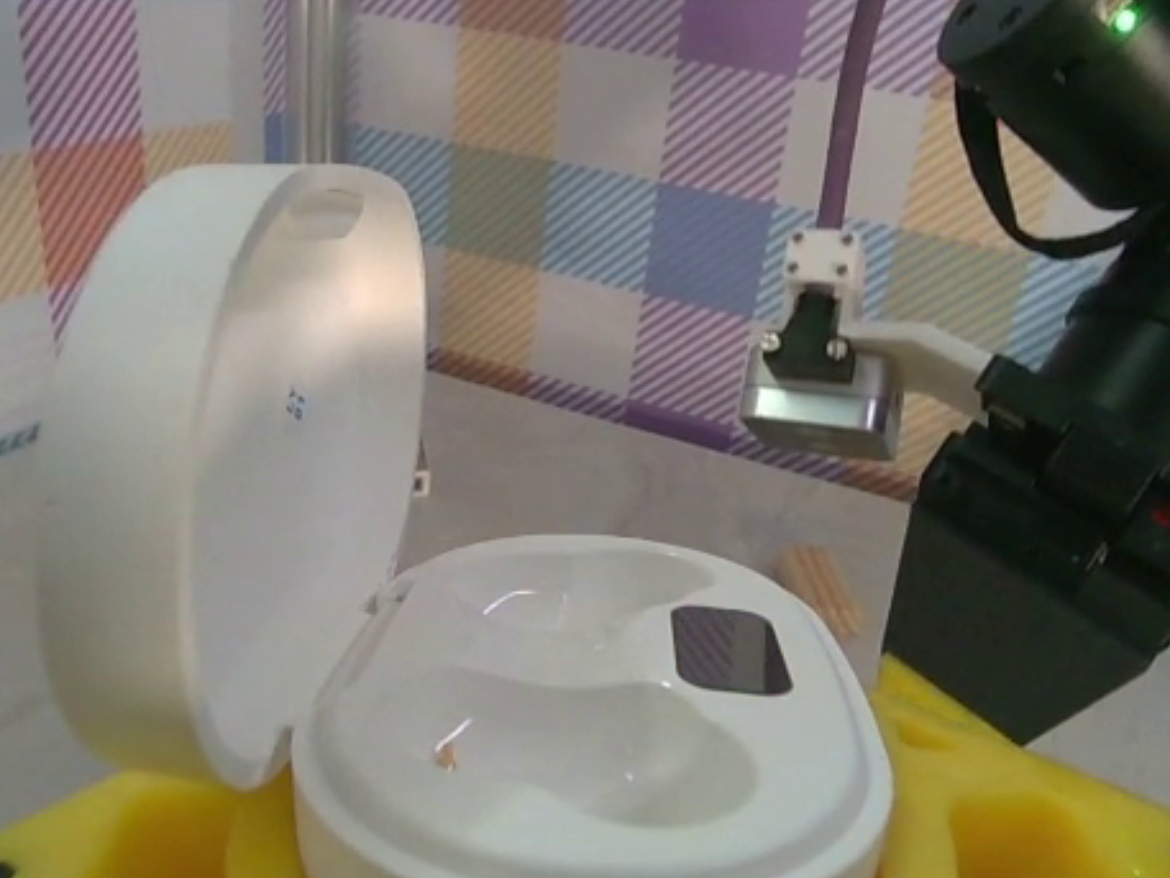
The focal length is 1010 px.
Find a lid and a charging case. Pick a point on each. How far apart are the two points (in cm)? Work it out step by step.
Lid: pixel (177, 464), depth ~ 5.1 cm
Charging case: pixel (587, 758), depth ~ 6.1 cm
Gap in the image plane ~ 2.8 cm
Depth gap = 6.1 - 5.1 = 1.0 cm
Total distance = sqrt(gap in the image plane**2 + depth gap**2) = sqrt(2.8**2 + 1.0**2) = 3.0 cm
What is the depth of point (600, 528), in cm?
59.5
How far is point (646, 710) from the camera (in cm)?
6.5
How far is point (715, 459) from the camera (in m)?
0.697
